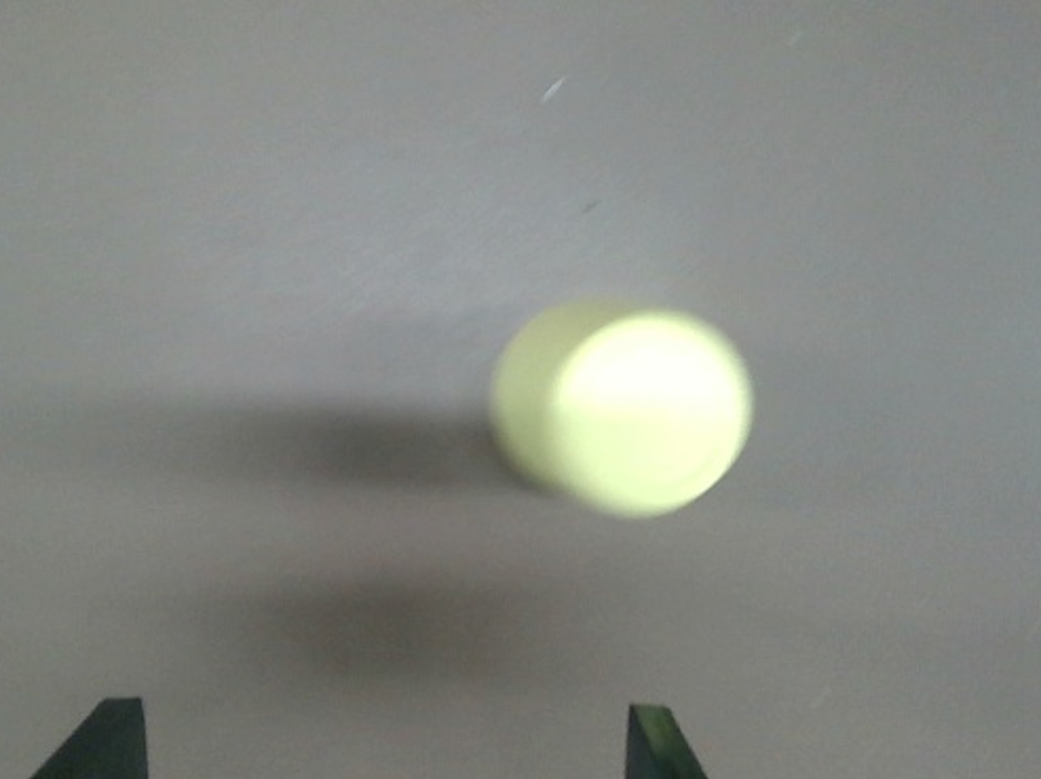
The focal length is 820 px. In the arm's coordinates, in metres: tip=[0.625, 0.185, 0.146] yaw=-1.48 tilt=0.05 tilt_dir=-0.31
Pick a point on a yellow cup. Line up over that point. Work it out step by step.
Yellow cup: at (626, 408)
Going straight down, the gripper lands at: (409, 555)
Gap right in the image ~ 0.063 m
Gap up in the image ~ 0.060 m
Image right, in the arm's axes = (cos(yaw), sin(yaw)) = (cos(-1.48), sin(-1.48)) = (0.091, -0.996)
Image up, in the arm's axes = (-sin(yaw), cos(yaw)) = (0.996, 0.091)
Move = gap right * image right + gap up * image up = 0.063 * (0.091, -0.996) + 0.060 * (0.996, 0.091) = (0.065, -0.057) m
New position = tip + move = (0.625, 0.185) + (0.065, -0.057) = (0.690, 0.128) m
Distance to move = sqrt(0.065**2 + (-0.057)**2) = 0.086 m
Lined up already (within 0.02 m)? 0.086 >= 0.02, so no
